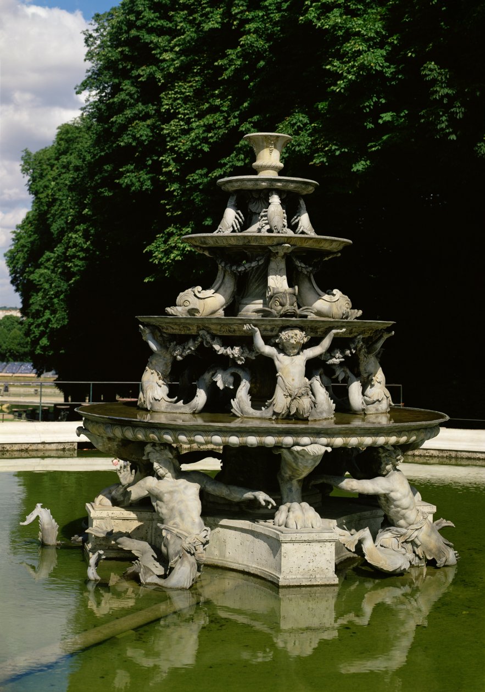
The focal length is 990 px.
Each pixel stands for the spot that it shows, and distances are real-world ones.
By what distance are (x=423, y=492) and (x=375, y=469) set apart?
17.7 feet

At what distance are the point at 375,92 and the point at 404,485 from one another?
15.4 m

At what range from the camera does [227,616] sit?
923cm

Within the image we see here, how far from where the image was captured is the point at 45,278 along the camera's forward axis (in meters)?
41.8

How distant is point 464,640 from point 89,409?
6.18 meters

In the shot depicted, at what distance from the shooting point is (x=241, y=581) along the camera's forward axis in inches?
415

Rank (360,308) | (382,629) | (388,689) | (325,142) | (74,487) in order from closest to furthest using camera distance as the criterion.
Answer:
1. (388,689)
2. (382,629)
3. (74,487)
4. (325,142)
5. (360,308)

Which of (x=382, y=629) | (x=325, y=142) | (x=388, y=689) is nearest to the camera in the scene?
(x=388, y=689)

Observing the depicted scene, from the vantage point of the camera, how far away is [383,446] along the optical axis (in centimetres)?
1116

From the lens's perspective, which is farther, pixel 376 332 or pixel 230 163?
pixel 230 163

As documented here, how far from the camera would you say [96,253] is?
3766 centimetres

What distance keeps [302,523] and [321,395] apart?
5.66 feet

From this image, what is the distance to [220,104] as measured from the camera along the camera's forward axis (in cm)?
2883

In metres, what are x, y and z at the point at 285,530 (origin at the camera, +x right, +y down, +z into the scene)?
(0.45, 1.93, 10.36)

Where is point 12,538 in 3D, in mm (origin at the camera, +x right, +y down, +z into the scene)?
(-2889, 2423, 12484)

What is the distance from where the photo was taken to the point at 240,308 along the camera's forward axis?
43.0ft

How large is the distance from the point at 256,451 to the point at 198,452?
1271 mm

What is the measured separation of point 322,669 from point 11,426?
14.6m

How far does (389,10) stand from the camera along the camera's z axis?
25.1m

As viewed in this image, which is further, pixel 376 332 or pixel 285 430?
pixel 376 332

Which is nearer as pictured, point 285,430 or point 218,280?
point 285,430

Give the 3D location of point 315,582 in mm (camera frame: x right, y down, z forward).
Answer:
(754, 2464, 10312)

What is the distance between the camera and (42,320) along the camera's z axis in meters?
41.1
